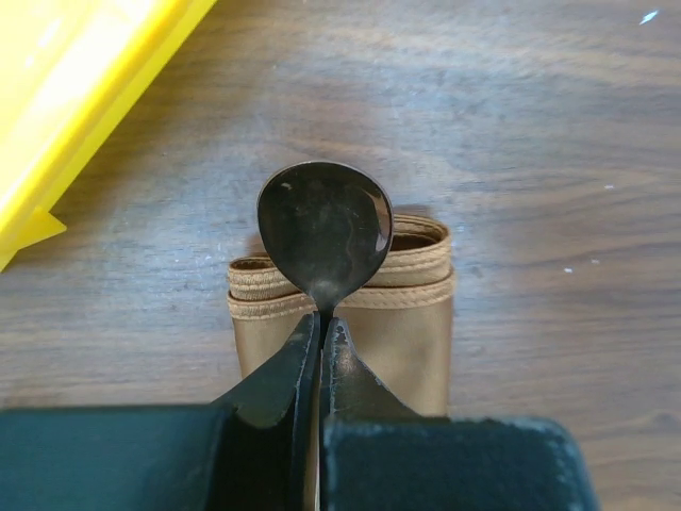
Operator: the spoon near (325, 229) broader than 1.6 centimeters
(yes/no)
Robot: yes
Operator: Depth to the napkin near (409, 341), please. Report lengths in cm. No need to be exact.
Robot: 16
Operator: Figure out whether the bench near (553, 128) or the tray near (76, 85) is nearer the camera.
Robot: tray
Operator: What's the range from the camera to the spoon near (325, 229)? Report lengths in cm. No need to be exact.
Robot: 12
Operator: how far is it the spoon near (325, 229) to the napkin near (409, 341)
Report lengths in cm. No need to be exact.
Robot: 7
